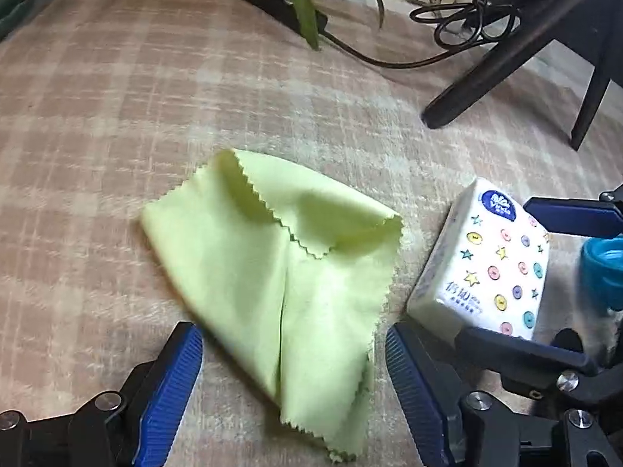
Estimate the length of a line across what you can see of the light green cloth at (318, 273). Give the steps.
Real size: about 7.7 cm
Edges: (226, 349), (394, 212)
Apparent size = sqrt((394 - 226)^2 + (349 - 212)^2) = 217 px
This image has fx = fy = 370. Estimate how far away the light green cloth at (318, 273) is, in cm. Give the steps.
Distance from the camera = focal length * real size / apparent size = 370 * 7.7 / 217 = 13.1 cm
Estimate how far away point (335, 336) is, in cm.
12.6
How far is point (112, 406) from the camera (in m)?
0.071
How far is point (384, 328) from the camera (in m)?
0.142
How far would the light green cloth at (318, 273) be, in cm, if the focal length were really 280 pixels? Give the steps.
Distance from the camera = focal length * real size / apparent size = 280 * 7.7 / 217 = 9.9 cm
